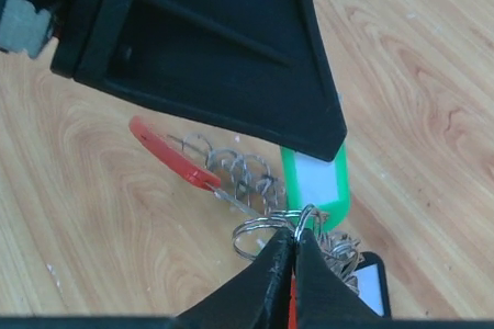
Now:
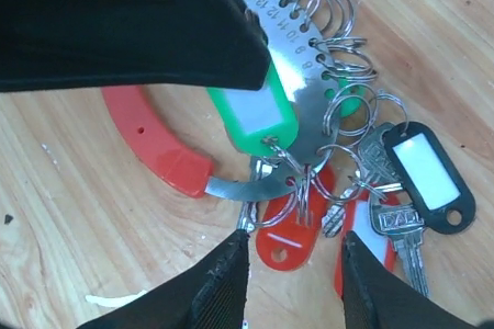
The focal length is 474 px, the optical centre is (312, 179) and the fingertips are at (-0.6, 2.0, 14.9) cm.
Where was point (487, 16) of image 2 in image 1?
[442, 217]
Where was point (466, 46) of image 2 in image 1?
[427, 236]
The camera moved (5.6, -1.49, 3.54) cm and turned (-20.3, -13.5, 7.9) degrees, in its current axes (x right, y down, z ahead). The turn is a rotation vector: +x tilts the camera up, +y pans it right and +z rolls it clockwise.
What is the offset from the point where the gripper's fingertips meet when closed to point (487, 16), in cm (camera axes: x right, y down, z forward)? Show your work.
Match in image 1: (442, 217)
Lens distortion: small
Without the rotation = (442, 217) rotated by (20.3, 13.5, -7.9) degrees = (575, 10)
Disparity in x = 575 - 487 = 88 px
Pixels from centre = 575 - 312 = 263 px
Depth = (focal length * move right - pixels from centre * move ahead) / disparity = (474 * 5.6 - 263 * 3.54) / 88 = (2654.4 - 931.02) / 88 = 1723.38 / 88 = 19.6 cm
Right of the camera = (x - centre x) * depth / focal length = (487 - 312) * 19.6 / 474 = 7.2 cm
Down from the camera = (y - centre y) * depth / focal length = (16 - 179) * 19.6 / 474 = -6.7 cm
Offset = (right, down, depth) - fingertips = (7.2, -6.7, 19.6) - (-0.6, 2.0, 14.9) = (7.8, -8.7, 4.7) cm
Would the fingertips close on that exact spot? no
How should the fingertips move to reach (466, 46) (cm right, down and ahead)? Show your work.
Match in image 1: (427, 236)
Lens distortion: small
Without the rotation = (427, 236) rotated by (20.3, 13.5, -7.9) degrees = (556, 35)
Disparity in x = 556 - 466 = 90 px
Pixels from centre = 556 - 312 = 244 px
Depth = (focal length * move right - pixels from centre * move ahead) / disparity = (474 * 5.6 - 244 * 3.54) / 90 = (2654.4 - 863.76) / 90 = 1790.64 / 90 = 19.9 cm
Right of the camera = (x - centre x) * depth / focal length = (466 - 312) * 19.9 / 474 = 6.5 cm
Down from the camera = (y - centre y) * depth / focal length = (46 - 179) * 19.9 / 474 = -5.6 cm
Offset = (right, down, depth) - fingertips = (6.5, -5.6, 19.9) - (-0.6, 2.0, 14.9) = (7.1, -7.6, 5.0) cm
Would the fingertips close on that exact spot? no
